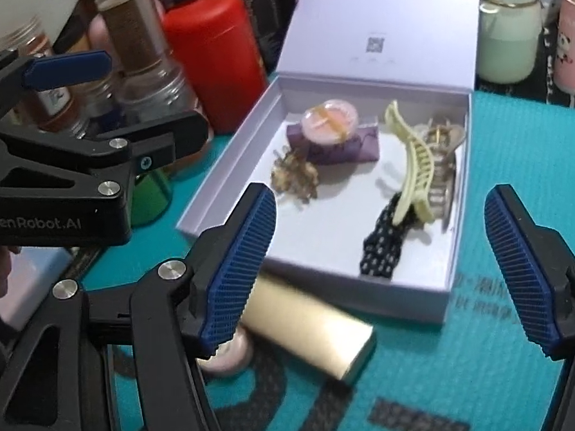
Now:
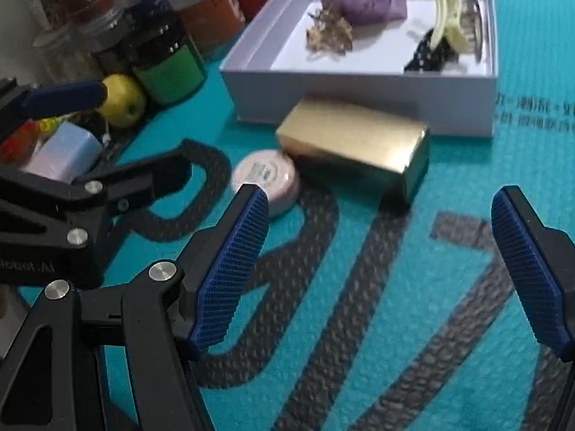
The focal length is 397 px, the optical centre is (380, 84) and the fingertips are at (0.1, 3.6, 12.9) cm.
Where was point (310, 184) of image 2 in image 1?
[262, 352]
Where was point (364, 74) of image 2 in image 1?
[319, 271]
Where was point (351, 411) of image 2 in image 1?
out of view
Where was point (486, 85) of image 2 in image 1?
[439, 295]
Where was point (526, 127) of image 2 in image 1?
[480, 315]
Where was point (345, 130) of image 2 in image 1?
[297, 316]
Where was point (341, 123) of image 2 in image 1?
[294, 307]
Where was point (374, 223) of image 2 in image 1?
[317, 402]
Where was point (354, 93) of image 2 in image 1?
[308, 284]
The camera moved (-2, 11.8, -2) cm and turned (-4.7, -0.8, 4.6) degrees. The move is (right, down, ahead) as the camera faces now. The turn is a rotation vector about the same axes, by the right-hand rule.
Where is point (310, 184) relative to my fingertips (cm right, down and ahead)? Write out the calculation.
In image 1: (262, 352)
Lens distortion: too large to triangulate
Depth ≈ 28.2 cm
Right of the camera ≈ -5.1 cm
Down from the camera ≈ 7.4 cm
From the fingertips = (right, down, depth) − fingertips = (-5.1, 7.4, 28.2) − (0.1, 3.6, 12.9) = (-5.2, 3.8, 15.3) cm
Between the fingers? no
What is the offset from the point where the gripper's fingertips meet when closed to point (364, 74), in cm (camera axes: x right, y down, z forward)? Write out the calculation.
In image 1: (319, 271)
Lens distortion: too large to triangulate
Depth ≈ 28.2 cm
Right of the camera = (x − centre x) × depth ÷ focal length = (364 − 380) × 28.2 ÷ 397 = -1.1 cm
Down from the camera = (y − centre y) × depth ÷ focal length = (74 − 84) × 28.2 ÷ 397 = -0.7 cm
From the fingertips = (right, down, depth) − fingertips = (-1.1, -0.7, 28.2) − (0.1, 3.6, 12.9) = (-1.2, -4.3, 15.3) cm
Between the fingers? no
